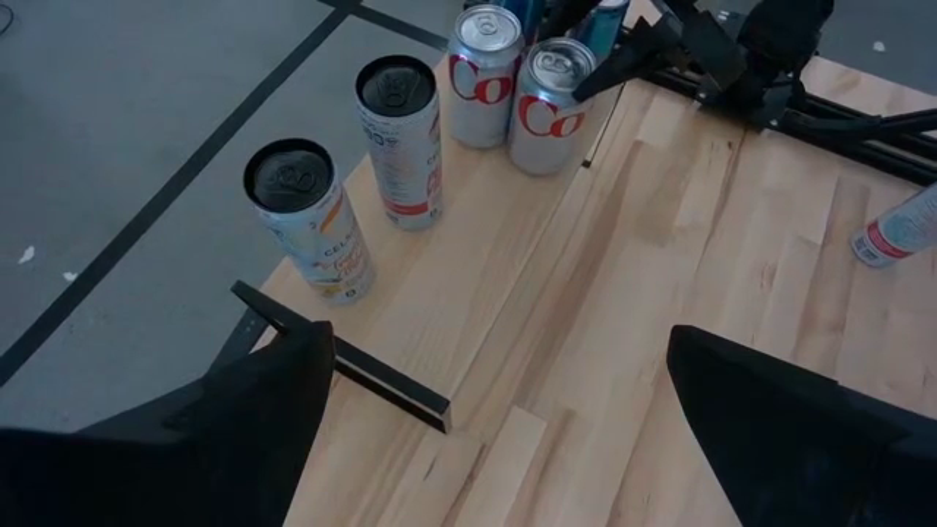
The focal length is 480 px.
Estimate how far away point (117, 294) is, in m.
1.446
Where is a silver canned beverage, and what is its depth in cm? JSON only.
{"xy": [899, 234], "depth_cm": 55.8}
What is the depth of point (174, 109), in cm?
175.1
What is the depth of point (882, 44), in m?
1.896
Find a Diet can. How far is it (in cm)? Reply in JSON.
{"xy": [486, 43], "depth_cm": 37.9}
